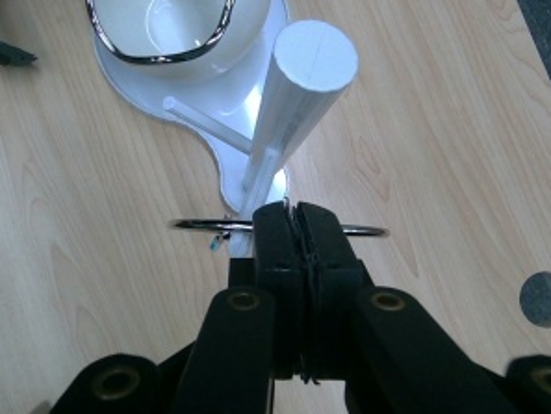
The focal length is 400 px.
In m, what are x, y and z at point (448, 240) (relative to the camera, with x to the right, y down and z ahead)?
(0.152, 0.030, 0.363)

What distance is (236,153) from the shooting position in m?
0.336

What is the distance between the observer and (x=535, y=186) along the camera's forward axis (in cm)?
37.5

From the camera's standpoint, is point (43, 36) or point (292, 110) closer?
point (292, 110)

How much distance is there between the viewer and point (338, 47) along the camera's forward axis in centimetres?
9.3

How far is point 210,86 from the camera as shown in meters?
0.338

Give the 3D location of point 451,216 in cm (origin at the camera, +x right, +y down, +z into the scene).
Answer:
(15.5, 0.8, 36.5)

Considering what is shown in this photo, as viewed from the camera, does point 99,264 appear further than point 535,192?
No

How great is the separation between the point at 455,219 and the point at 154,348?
11.10 inches

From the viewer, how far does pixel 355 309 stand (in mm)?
73

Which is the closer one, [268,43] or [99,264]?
[99,264]

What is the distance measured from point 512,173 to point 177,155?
30.0 centimetres

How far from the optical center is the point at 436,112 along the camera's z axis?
36.8cm

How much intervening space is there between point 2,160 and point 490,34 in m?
0.445

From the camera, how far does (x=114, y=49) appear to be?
274 mm

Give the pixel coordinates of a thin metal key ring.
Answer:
[360, 231]

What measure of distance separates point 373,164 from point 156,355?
24.6 cm

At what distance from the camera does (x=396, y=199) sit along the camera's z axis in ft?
1.180
